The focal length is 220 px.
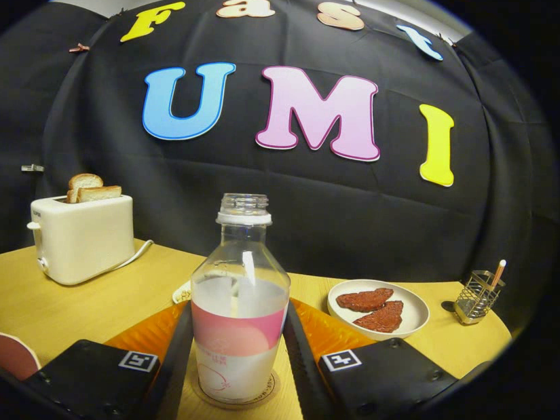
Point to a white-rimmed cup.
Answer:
[7,355]

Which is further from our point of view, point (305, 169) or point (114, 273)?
point (305, 169)

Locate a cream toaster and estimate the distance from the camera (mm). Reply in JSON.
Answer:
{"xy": [85, 237], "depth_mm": 270}

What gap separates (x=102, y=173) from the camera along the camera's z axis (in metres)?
0.588

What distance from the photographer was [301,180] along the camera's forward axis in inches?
22.25

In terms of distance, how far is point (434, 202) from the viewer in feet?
1.826

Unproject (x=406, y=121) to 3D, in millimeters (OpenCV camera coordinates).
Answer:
(388, -294, 531)

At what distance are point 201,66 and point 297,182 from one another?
1.714 ft

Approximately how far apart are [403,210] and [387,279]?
0.242 meters

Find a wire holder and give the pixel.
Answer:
(478, 295)

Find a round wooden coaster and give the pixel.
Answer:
[271, 391]

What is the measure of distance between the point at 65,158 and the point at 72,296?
0.796 meters

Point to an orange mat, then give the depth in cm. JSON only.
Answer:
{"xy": [142, 332], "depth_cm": 8.1}

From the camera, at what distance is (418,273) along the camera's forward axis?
58.9 centimetres

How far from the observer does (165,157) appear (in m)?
0.572

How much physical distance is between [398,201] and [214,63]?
0.717m

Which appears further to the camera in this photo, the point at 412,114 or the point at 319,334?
the point at 412,114

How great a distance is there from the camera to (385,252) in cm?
58.2

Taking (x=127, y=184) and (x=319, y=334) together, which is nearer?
(x=319, y=334)

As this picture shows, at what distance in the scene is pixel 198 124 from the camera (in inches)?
21.86

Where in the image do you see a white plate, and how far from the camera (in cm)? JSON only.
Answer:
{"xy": [379, 309], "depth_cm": 32.5}

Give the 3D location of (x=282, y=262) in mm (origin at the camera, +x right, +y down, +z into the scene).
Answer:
(8, 164, 597)

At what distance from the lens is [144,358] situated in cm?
5.6
